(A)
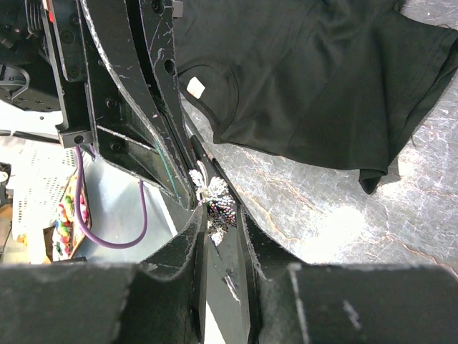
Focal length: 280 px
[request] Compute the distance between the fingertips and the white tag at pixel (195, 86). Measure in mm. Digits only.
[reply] 346
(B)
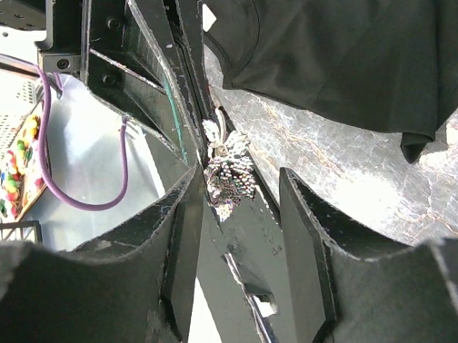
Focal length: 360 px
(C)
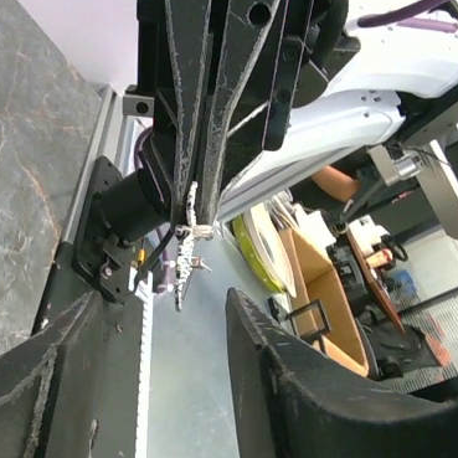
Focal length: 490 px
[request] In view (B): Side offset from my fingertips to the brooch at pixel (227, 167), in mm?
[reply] left: 6
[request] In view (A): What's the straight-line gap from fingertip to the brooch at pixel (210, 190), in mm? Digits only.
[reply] 14
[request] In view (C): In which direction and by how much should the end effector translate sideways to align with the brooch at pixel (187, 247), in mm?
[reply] right: 7
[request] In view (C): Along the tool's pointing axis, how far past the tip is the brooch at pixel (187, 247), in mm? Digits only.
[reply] 14
